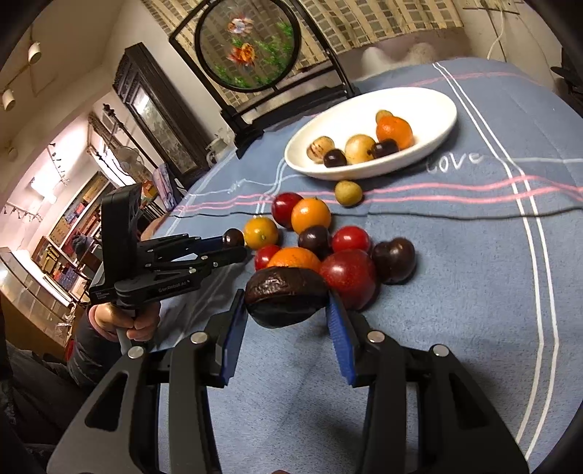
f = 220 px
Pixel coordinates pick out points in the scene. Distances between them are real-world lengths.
Prompt: What distance is there between the point at 305,98 and the point at 246,186? No need to be exact. Write numbers in words.
Response: twenty-nine centimetres

Prompt: Please tell me whether the point at 402,204 or the wrinkled dark fruit near 286,295 is farther from the camera.
Response: the point at 402,204

Prompt: What's the as-the-crow-flies distance from the point at 435,213 to the point at 378,56? No need to be exact. Write numbers in words.
Response: one hundred five centimetres

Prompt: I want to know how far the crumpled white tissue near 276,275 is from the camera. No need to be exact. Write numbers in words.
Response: crumpled white tissue not visible

